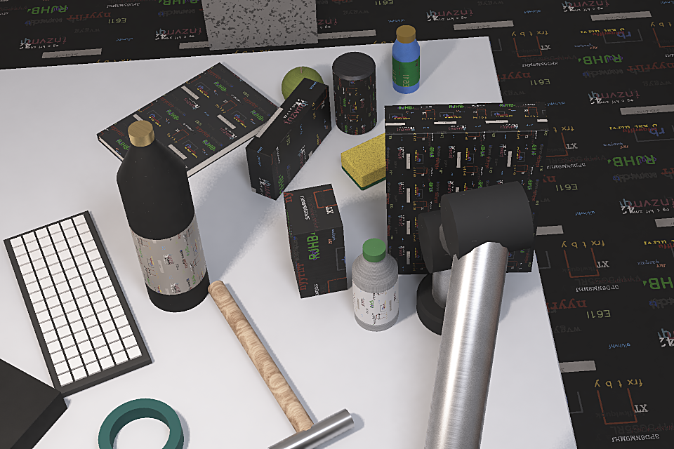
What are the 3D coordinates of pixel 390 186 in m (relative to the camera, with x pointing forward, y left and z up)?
(1.470, -0.070, 0.050)

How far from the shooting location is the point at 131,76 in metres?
1.920

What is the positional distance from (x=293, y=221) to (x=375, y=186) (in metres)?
0.258

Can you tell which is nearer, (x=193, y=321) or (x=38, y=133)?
(x=193, y=321)

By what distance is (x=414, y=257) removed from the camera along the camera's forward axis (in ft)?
5.174

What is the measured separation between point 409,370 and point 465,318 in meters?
0.281

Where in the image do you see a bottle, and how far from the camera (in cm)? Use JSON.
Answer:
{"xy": [162, 222], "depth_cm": 144.1}

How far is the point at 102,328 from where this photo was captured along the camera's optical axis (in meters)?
1.547

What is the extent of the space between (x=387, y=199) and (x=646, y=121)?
1.497m

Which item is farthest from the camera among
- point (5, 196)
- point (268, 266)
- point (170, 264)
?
point (5, 196)

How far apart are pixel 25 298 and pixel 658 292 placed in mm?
1416

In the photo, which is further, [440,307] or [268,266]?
[268,266]

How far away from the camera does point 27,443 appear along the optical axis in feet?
4.692

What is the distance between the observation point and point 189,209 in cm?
146.8

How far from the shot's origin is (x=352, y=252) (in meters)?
1.638

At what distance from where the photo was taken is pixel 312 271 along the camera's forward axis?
1547 millimetres

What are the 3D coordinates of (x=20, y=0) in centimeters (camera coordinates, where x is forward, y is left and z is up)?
(324.6, 90.4, 64.1)

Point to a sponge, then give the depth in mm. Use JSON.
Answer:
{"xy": [366, 163], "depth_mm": 1710}

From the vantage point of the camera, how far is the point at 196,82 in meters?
1.878
